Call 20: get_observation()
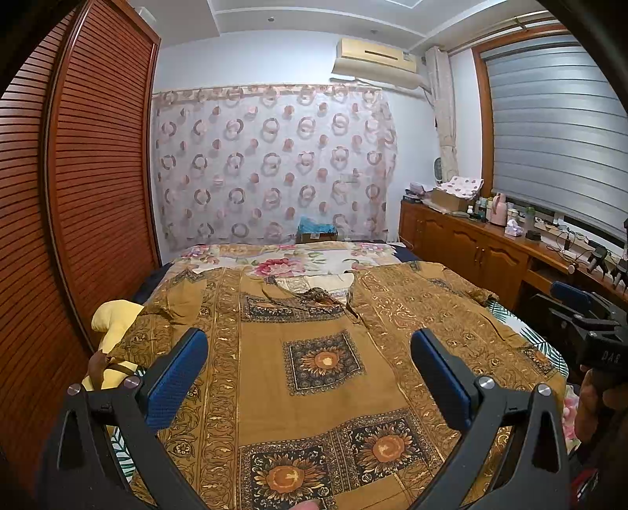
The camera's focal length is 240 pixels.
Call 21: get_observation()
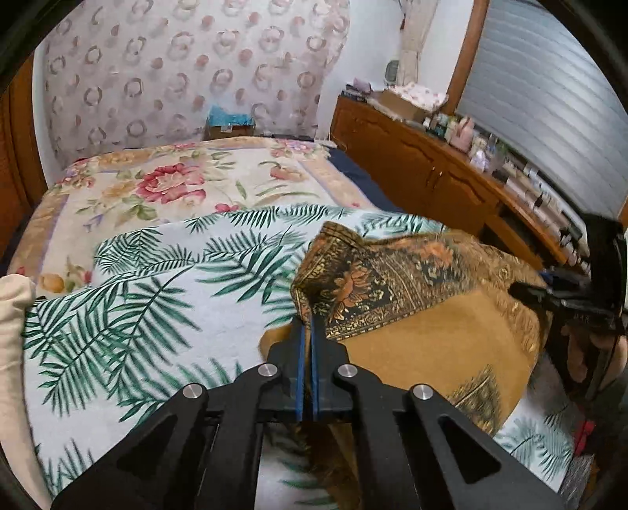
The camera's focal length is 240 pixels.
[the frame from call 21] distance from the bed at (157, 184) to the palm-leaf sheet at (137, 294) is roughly 0.73 meters
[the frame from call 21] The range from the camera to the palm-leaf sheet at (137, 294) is 0.15 meters.
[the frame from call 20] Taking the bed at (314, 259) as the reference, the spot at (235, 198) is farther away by 0.66 meters.
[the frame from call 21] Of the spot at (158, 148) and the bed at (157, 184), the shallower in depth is the bed at (157, 184).
